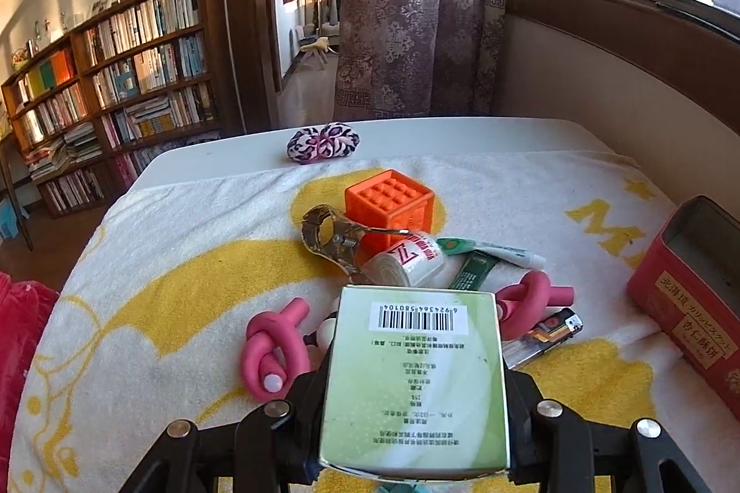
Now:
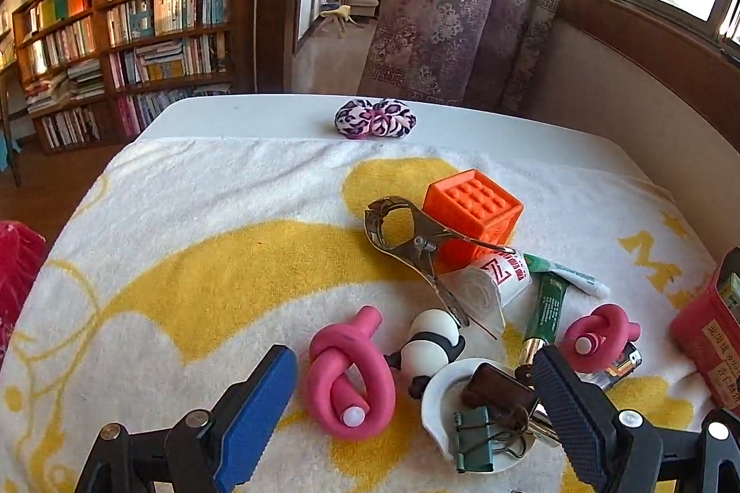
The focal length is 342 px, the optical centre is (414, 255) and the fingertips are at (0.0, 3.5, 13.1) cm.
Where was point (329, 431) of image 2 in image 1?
[256, 397]
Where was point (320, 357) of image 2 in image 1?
[252, 339]
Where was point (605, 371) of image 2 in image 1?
[533, 337]
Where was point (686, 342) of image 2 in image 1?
[642, 300]
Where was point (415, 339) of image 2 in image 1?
[328, 318]
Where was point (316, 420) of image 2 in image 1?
[248, 389]
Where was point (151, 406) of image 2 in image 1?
[136, 393]
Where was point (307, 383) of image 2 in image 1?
[242, 361]
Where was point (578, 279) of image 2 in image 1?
[507, 253]
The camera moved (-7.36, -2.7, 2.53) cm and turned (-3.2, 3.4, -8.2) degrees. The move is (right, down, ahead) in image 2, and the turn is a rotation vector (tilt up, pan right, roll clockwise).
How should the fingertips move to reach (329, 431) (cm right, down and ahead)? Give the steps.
Same point in image 1: (256, 397)
Lens distortion: too large to triangulate
Depth by eye ≈ 15.2 cm
Right of the camera ≈ -4.3 cm
Down from the camera ≈ 8.9 cm
From the fingertips = (right, down, depth) − fingertips = (-4.3, 8.9, 15.2) − (0.0, 3.5, 13.1) = (-4.3, 5.4, 2.1) cm
Would closing now pinch that exact spot? no
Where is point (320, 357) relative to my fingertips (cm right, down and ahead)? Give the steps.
Same point in image 1: (252, 339)
Lens distortion: too large to triangulate
Depth by eye ≈ 16.9 cm
Right of the camera ≈ -4.9 cm
Down from the camera ≈ 5.3 cm
From the fingertips = (right, down, depth) − fingertips = (-4.9, 5.3, 16.9) − (0.0, 3.5, 13.1) = (-4.9, 1.8, 3.8) cm
Would closing now pinch that exact spot? no
